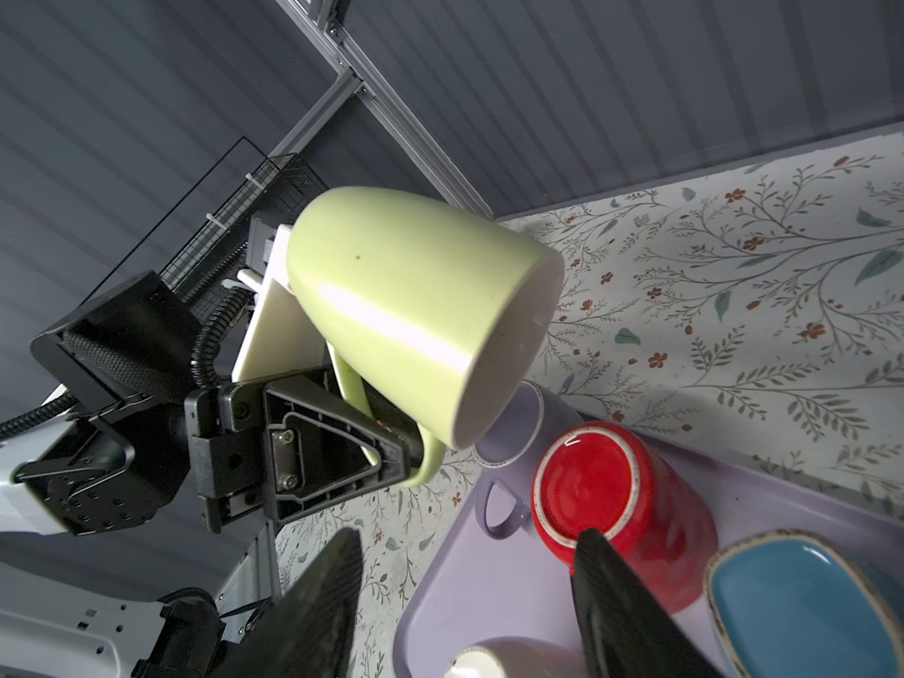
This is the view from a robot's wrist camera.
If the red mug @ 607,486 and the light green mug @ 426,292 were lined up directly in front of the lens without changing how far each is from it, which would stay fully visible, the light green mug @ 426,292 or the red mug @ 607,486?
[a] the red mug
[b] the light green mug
b
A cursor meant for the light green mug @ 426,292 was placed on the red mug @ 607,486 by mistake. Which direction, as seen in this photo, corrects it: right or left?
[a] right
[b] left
b
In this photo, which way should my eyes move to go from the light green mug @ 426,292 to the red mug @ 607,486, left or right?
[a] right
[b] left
a
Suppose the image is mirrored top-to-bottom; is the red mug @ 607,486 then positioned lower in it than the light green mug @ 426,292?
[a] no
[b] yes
a
